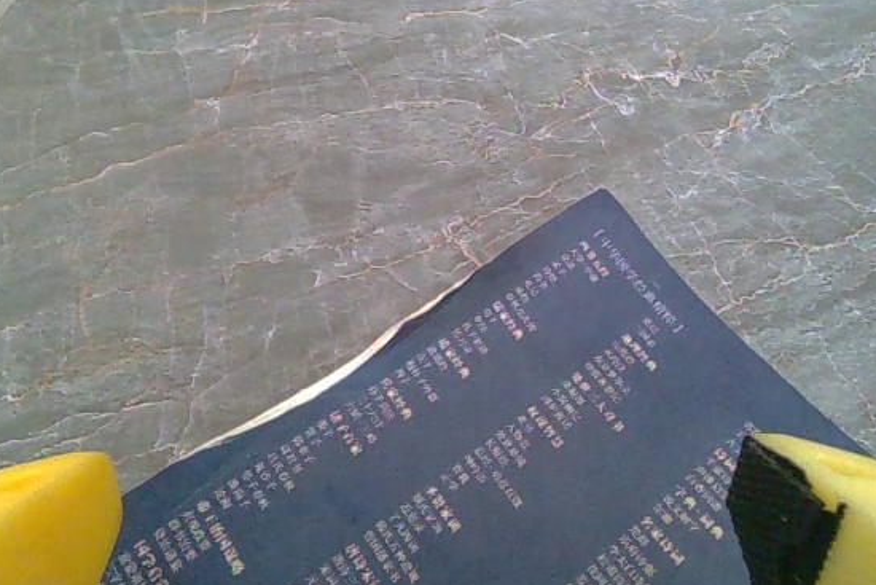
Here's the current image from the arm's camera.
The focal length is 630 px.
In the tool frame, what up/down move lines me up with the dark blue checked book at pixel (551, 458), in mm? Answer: 34 mm down.
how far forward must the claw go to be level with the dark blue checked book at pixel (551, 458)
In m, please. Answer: 0.036 m.
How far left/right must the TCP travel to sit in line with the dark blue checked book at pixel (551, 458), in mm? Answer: 29 mm to the right.
